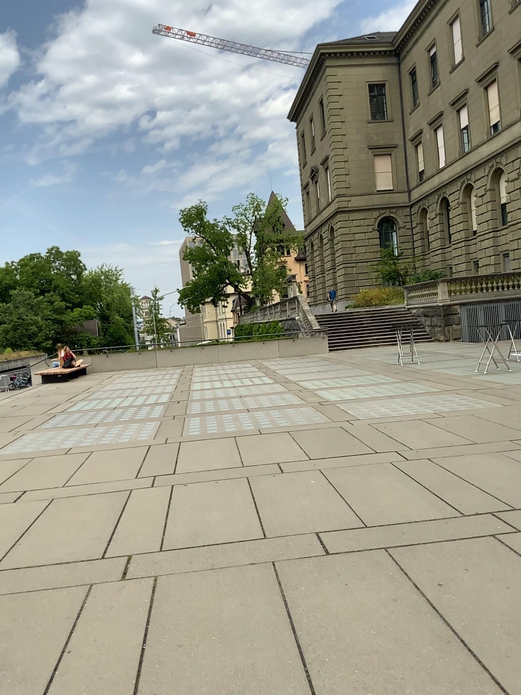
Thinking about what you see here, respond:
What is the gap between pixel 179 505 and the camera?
4996 mm

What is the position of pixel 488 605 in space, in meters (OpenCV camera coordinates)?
(1.16, 1.33, 2.96)

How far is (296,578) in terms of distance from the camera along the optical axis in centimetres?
344

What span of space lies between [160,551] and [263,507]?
3.44ft

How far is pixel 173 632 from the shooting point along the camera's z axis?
2.93 metres

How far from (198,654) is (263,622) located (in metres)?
0.40

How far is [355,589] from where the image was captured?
3.24 metres

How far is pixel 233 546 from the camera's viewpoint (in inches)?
158

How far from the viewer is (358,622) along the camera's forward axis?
9.52ft

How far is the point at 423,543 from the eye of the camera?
380 centimetres

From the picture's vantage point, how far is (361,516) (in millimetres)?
4367

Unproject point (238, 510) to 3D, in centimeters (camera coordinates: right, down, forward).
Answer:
(-19, 136, 476)

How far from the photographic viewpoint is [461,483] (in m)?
4.83

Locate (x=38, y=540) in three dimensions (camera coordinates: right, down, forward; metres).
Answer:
(-1.69, 1.47, 4.37)
